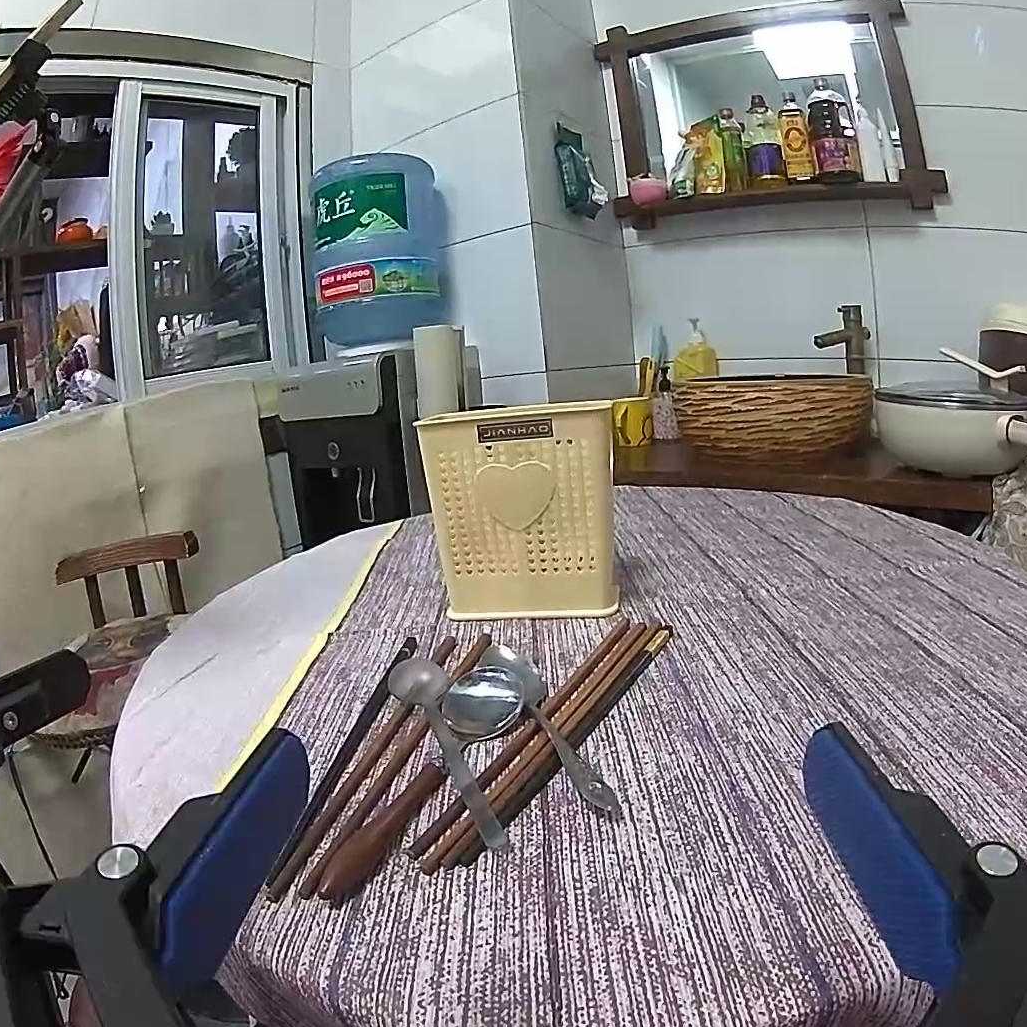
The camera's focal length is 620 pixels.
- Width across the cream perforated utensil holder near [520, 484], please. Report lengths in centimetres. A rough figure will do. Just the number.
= 13
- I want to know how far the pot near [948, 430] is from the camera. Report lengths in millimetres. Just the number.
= 741
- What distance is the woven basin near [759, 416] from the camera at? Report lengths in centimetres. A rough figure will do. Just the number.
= 93
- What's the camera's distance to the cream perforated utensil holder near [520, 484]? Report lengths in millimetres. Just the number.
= 432
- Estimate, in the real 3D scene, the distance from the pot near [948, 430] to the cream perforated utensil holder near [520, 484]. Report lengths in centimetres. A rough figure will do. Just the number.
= 68
